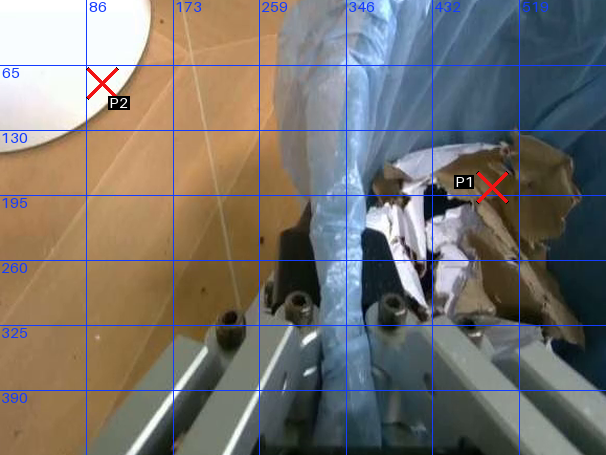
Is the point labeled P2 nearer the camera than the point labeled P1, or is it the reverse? point labeled P1
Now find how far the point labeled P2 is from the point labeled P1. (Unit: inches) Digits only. 17.9
